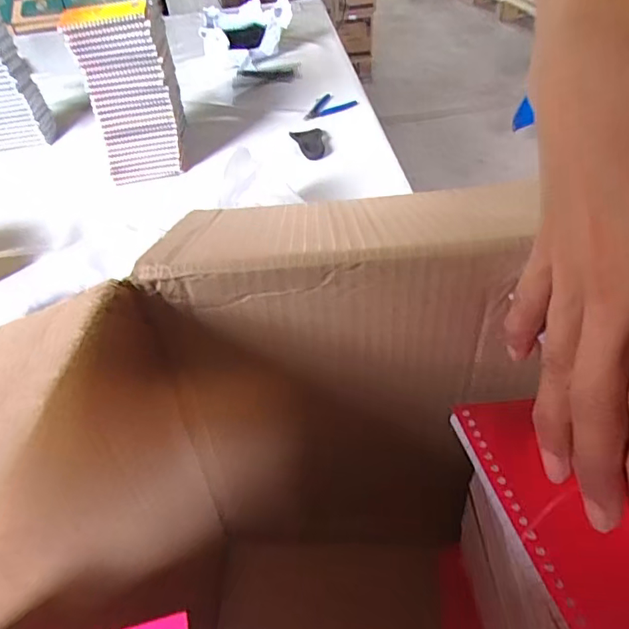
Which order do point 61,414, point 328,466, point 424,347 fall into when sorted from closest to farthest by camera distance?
1. point 61,414
2. point 424,347
3. point 328,466

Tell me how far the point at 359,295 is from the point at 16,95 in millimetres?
1006

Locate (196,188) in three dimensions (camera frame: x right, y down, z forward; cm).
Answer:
(-22.0, -23.4, 92.7)

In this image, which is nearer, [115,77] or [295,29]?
[115,77]

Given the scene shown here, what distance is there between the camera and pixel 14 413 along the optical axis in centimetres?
19.4

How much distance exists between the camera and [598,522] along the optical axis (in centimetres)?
19.3

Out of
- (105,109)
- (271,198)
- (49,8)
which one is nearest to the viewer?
(271,198)

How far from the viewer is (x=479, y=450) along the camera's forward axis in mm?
262

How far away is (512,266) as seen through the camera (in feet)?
0.818

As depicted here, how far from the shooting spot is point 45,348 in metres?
0.221

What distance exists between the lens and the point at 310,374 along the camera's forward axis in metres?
0.307

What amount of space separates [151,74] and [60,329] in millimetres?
674

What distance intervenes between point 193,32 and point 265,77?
1.534ft

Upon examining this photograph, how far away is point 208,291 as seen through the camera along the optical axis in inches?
10.02

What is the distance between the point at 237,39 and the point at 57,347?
125.0 centimetres

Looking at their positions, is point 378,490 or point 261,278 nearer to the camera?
point 261,278

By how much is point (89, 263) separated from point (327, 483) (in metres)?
0.349

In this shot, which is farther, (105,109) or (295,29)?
(295,29)

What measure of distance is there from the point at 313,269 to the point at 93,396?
113 millimetres

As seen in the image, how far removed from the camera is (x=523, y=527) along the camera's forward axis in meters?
0.235

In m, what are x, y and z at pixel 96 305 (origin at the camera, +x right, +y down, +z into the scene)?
(-0.100, -0.004, 0.231)

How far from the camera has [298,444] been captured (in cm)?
36.0

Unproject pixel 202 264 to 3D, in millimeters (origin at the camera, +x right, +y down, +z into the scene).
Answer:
(-55, -25, 247)
